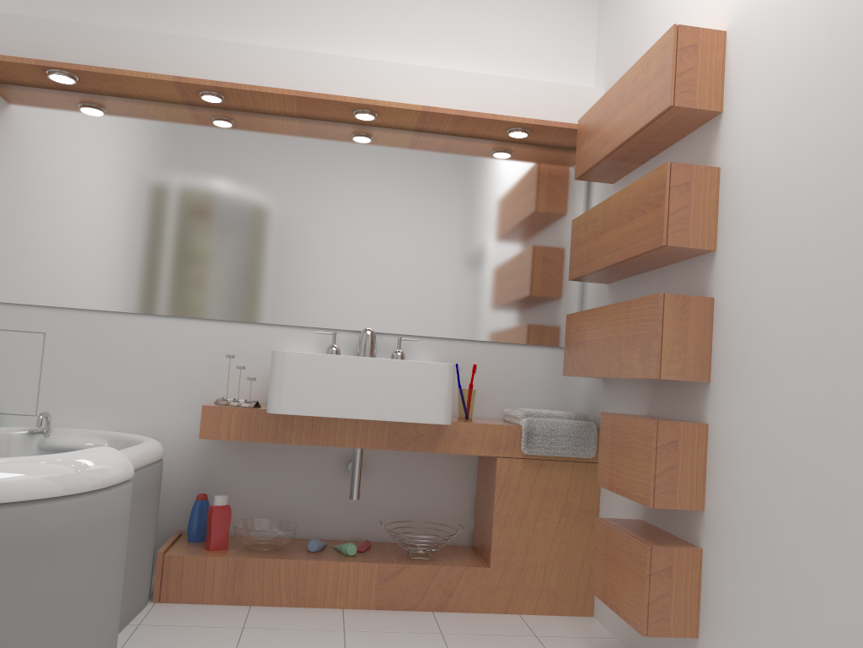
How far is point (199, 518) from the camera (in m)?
2.895
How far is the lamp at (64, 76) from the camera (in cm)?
288.7
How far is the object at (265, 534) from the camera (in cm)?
288.2
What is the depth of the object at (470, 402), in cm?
306.2
